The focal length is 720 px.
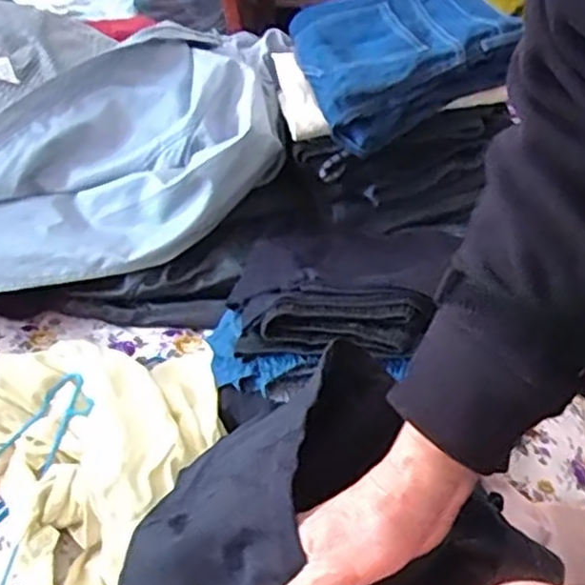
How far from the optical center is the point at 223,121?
0.98 metres

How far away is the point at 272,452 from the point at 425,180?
62.4 centimetres

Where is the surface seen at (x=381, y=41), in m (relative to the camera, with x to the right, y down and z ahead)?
(0.118, -0.324, 0.948)

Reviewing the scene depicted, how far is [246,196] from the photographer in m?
0.99

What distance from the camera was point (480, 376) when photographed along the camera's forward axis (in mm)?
378

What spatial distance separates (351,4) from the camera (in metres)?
1.04

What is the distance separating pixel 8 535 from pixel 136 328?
0.30 meters

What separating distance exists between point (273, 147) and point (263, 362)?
0.36 m

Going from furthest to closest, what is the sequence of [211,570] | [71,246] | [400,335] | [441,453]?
[71,246]
[400,335]
[211,570]
[441,453]

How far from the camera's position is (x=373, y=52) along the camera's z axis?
92.6 centimetres

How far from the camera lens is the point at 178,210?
938 millimetres

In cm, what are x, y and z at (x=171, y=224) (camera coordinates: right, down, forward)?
(-15.2, -8.5, 94.2)

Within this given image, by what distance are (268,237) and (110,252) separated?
0.20 meters

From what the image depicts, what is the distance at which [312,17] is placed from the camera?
1.04 meters

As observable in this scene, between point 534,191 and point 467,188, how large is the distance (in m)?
0.66

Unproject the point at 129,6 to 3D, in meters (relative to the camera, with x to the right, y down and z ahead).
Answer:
(-0.391, -0.691, 1.822)

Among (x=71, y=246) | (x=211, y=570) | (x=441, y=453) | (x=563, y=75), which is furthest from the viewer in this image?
(x=71, y=246)

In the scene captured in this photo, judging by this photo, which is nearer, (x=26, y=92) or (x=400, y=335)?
(x=400, y=335)

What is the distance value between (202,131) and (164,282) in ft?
0.67

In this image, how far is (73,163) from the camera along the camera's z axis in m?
0.99

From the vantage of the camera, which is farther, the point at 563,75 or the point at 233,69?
the point at 233,69

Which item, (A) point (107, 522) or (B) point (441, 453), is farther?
(A) point (107, 522)

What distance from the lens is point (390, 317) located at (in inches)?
28.02
